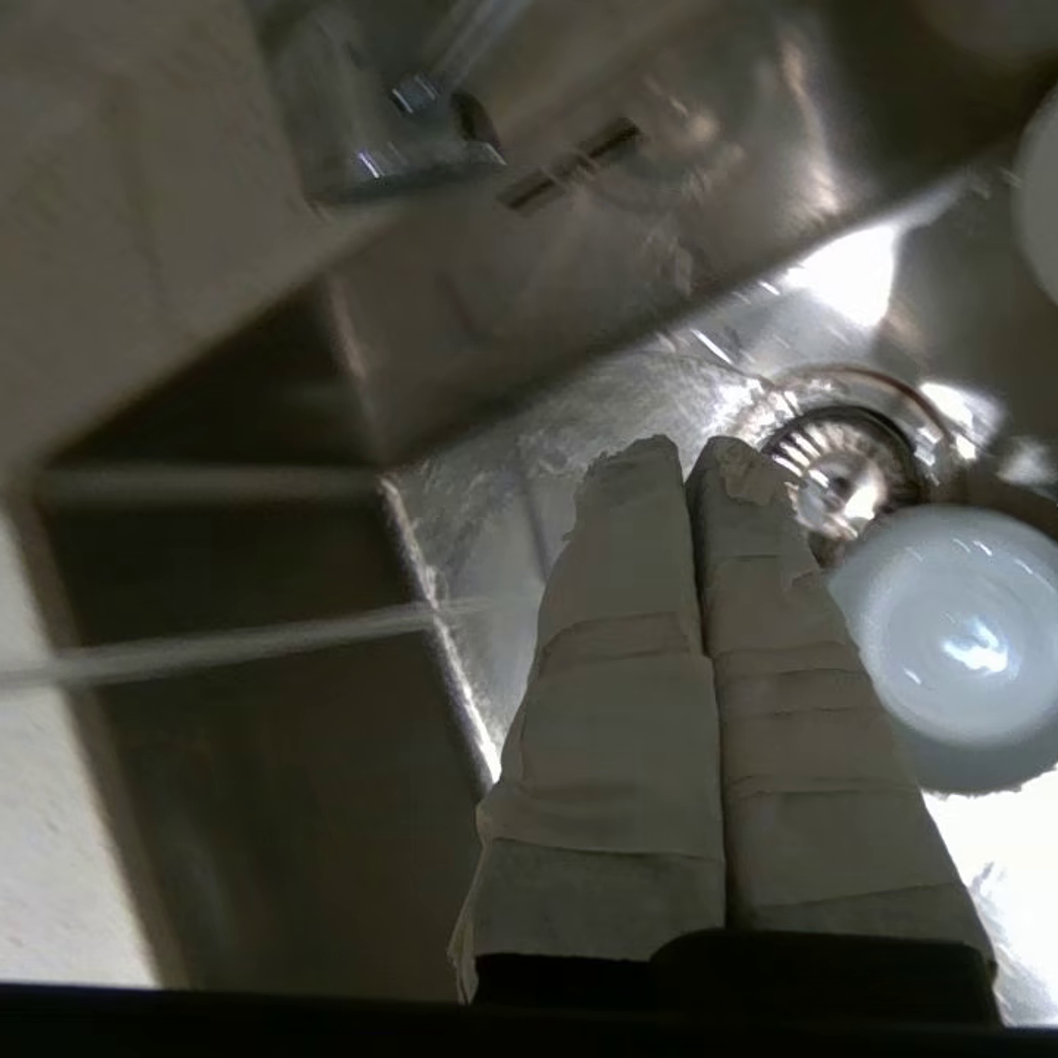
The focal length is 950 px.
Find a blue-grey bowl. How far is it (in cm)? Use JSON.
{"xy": [967, 638], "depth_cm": 43.5}
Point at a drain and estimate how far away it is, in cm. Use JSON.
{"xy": [853, 447], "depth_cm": 45.4}
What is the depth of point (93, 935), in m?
0.360
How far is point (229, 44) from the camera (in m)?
0.311
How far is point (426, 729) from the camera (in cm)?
50.6
